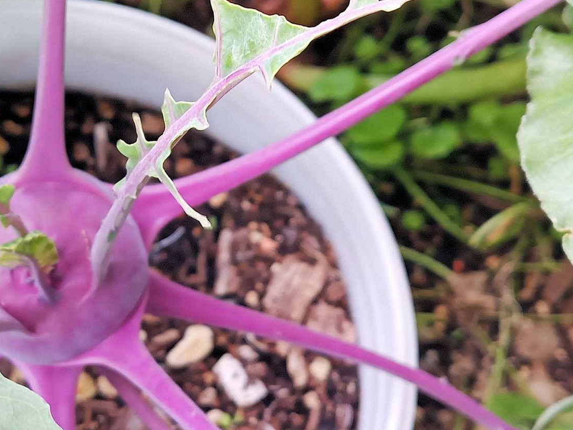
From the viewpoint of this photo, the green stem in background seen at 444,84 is 488 millimeters away.
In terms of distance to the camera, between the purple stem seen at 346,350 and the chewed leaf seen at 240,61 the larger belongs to the purple stem.
